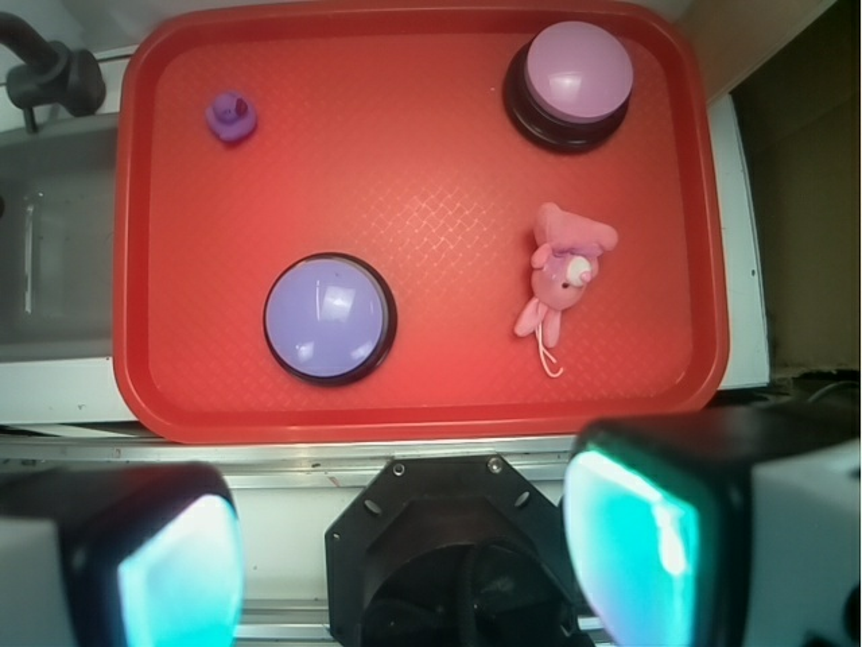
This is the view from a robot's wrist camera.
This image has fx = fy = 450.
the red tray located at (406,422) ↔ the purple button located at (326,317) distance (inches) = 3.3
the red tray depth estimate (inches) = 11.1
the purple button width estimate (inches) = 3.2
